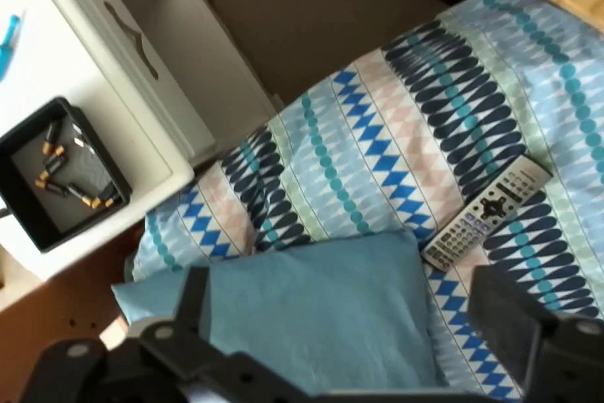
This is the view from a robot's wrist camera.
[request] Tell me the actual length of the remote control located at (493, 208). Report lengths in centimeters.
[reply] 18.3 cm
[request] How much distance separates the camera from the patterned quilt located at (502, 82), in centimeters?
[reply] 65.2 cm
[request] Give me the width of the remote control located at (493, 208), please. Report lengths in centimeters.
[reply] 4.9 cm
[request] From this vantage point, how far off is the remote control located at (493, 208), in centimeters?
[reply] 63.1 cm
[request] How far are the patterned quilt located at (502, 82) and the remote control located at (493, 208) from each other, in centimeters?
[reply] 17.2 cm
